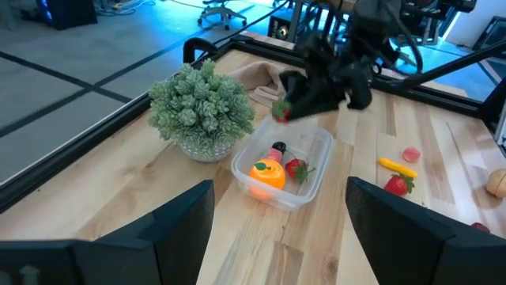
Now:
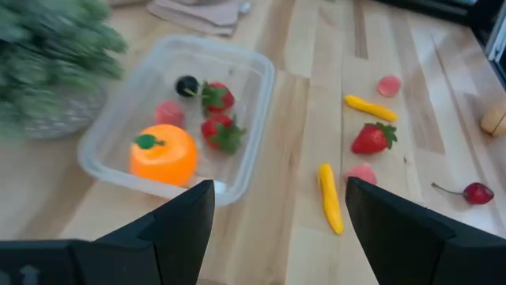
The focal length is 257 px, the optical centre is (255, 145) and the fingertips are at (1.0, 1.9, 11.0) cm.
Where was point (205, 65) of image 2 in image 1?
[288, 132]
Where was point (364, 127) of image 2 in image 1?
[391, 177]
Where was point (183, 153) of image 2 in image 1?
[279, 175]
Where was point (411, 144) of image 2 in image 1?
[428, 194]
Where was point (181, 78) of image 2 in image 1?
[275, 142]
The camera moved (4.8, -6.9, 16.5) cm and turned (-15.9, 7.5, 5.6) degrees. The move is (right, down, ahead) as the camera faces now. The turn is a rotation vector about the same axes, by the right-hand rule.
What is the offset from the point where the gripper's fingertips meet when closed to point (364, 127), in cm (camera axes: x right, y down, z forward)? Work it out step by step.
Match in image 1: (391, 177)
Lens distortion: small
Corrected for the turn = (391, 177) rotated by (15.9, -7.5, -5.6) degrees = (350, 94)
Shift in y = 94 - 127 = -33 px
Pixels from centre = 94 - 145 = -51 px
Depth = (focal length * move down - pixels from centre * move ahead) / shift = (257 * (-6.9) - (-51) * 16.5) / (-33) = (-1773.3 - (-841.5)) / (-33) = -931.8 / (-33) = 28.2 cm
Right of the camera = (x - centre x) * depth / focal length = (364 - 255) * 28.2 / 257 = 12.0 cm
Down from the camera = (y - centre y) * depth / focal length = (127 - 145) * 28.2 / 257 = -2.0 cm
Offset = (right, down, depth) - fingertips = (12.0, -2.0, 28.2) - (1.0, 1.9, 11.0) = (11.0, -3.9, 17.2) cm
Would closing now pinch that exact spot? no
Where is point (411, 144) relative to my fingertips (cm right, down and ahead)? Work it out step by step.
Match in image 1: (428, 194)
Lens distortion: small
Corrected for the turn = (428, 194) rotated by (15.9, -7.5, -5.6) degrees = (382, 107)
Shift in y = 107 - 144 = -37 px
Pixels from centre = 107 - 145 = -38 px
Depth = (focal length * move down - pixels from centre * move ahead) / shift = (257 * (-6.9) - (-38) * 16.5) / (-37) = (-1773.3 - (-627)) / (-37) = -1146.3 / (-37) = 31.0 cm
Right of the camera ≈ 19.0 cm
Down from the camera ≈ -0.1 cm
Offset = (right, down, depth) - fingertips = (19.0, -0.1, 31.0) - (1.0, 1.9, 11.0) = (18.0, -2.0, 20.0) cm
Would closing now pinch that exact spot? no
